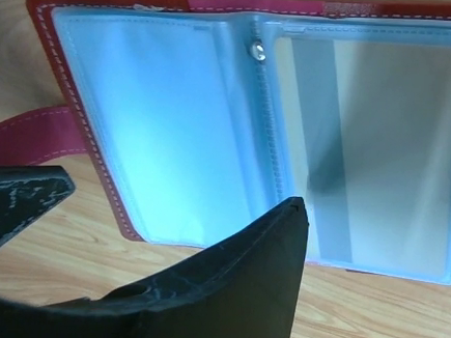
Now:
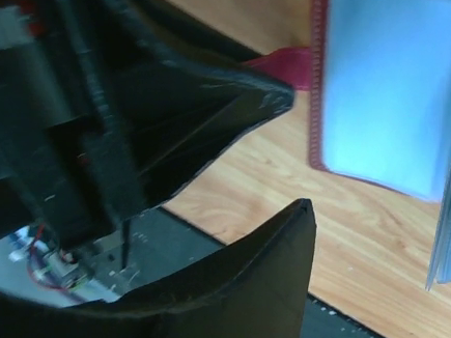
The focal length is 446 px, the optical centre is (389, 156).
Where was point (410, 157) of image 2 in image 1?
[227, 211]
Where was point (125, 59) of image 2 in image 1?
out of view
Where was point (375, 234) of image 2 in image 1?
hidden
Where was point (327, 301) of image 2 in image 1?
out of view
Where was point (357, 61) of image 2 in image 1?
[124, 115]
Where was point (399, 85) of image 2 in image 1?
[181, 133]
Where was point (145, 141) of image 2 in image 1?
out of view
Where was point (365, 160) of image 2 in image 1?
[182, 224]
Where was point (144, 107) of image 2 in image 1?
out of view
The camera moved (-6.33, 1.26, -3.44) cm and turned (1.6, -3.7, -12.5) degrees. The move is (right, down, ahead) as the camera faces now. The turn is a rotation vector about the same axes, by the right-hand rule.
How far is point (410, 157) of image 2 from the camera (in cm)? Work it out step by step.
Same point in image 1: (227, 211)
Lens distortion: small
Corrected for the turn = (227, 211) rotated by (-1.6, 3.7, 12.5) degrees = (249, 190)
Disparity in x = 249 - 410 = -161 px
Pixels from centre = 249 - 389 = -140 px
Depth = (focal length * move right - pixels from centre * move ahead) / disparity = (446 * (-6.33) - (-140) * (-3.44)) / (-161) = (-2823.18 - 481.6) / (-161) = -3304.78 / (-161) = 20.5 cm
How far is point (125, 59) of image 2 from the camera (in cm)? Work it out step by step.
Same point in image 1: out of view, so can't triangulate
Depth by eye ≈ 12.1 cm
